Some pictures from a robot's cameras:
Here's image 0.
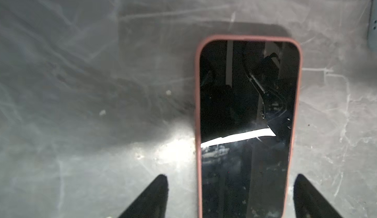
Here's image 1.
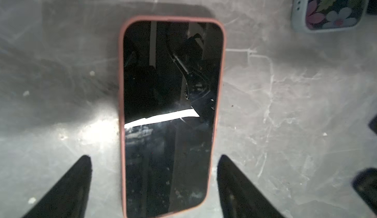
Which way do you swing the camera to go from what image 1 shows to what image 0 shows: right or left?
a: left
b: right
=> a: left
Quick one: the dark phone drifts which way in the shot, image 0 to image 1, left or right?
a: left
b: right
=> a: left
